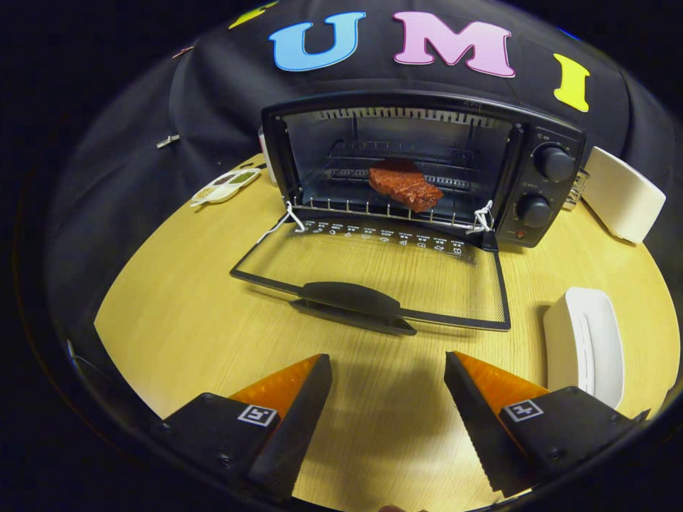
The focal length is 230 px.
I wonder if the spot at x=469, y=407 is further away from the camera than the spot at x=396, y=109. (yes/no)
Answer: No
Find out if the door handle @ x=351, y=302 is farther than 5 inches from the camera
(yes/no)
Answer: Yes
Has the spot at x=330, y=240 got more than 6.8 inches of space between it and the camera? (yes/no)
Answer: Yes
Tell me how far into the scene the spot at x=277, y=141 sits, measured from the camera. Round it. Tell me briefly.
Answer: 9 inches, roughly.
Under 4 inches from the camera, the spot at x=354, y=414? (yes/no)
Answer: No
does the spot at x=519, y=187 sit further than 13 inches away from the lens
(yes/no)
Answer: No
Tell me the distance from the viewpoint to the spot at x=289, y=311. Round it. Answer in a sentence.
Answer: The depth is 9 inches.
